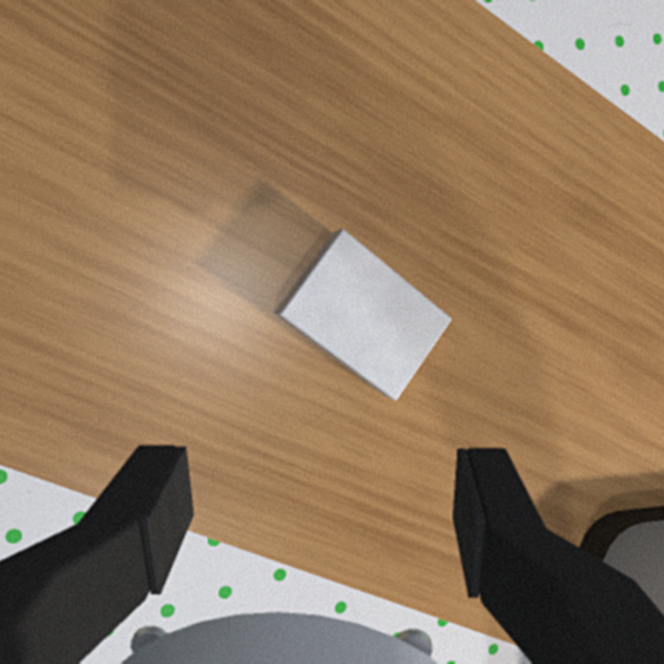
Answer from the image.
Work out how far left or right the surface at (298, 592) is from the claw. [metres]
0.027 m to the left.
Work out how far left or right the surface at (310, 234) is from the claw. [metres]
0.020 m to the left.
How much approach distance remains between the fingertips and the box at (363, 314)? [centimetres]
17.1 cm.
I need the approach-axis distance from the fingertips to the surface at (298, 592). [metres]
0.135 m.
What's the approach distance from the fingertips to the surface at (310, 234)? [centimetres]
19.5 cm.
